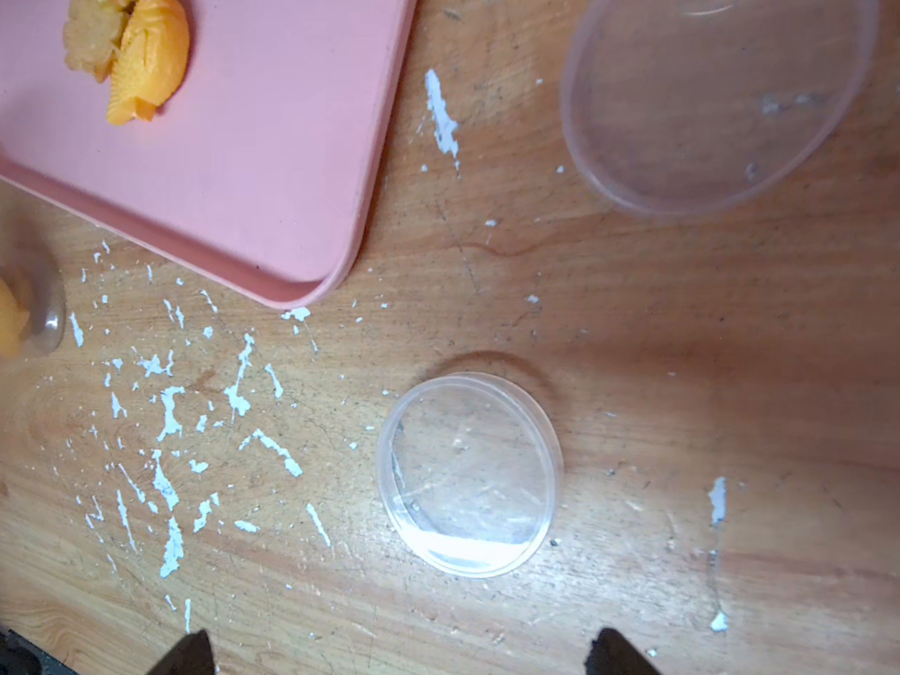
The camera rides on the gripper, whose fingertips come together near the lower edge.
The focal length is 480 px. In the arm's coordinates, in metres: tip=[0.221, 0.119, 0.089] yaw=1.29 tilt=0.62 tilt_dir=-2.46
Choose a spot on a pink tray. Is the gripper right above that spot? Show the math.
Pink tray: at (239, 185)
Where the gripper would land: (522, 519)
Gap right in the image ~ -0.127 m
Gap up in the image ~ 0.116 m
Image right, in the arm's axes = (cos(yaw), sin(yaw)) = (cos(1.29), sin(1.29)) = (0.277, 0.961)
Image up, in the arm's axes = (-sin(yaw), cos(yaw)) = (-0.961, 0.277)
Move = gap right * image right + gap up * image up = -0.127 * (0.277, 0.961) + 0.116 * (-0.961, 0.277) = (-0.147, -0.090) m
Goal = tip + move = (0.221, 0.119) + (-0.147, -0.090) = (0.074, 0.029) m
Length of the move = sqrt((-0.147)**2 + (-0.090)**2) = 0.172 m
Lined up (within 0.02 m)? 0.172 >= 0.02, so no
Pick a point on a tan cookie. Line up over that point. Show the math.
Tan cookie: at (91, 33)
Where the gripper would land: (522, 519)
Gap right in the image ~ -0.203 m
Gap up in the image ~ 0.185 m
Image right, in the arm's axes = (cos(yaw), sin(yaw)) = (cos(1.29), sin(1.29)) = (0.277, 0.961)
Image up, in the arm's axes = (-sin(yaw), cos(yaw)) = (-0.961, 0.277)
Move = gap right * image right + gap up * image up = -0.203 * (0.277, 0.961) + 0.185 * (-0.961, 0.277) = (-0.234, -0.144) m
Goal = tip + move = (0.221, 0.119) + (-0.234, -0.144) = (-0.013, -0.025) m
Length of the move = sqrt((-0.234)**2 + (-0.144)**2) = 0.275 m
Lined up to begin with (within 0.02 m)? 0.275 >= 0.02, so no
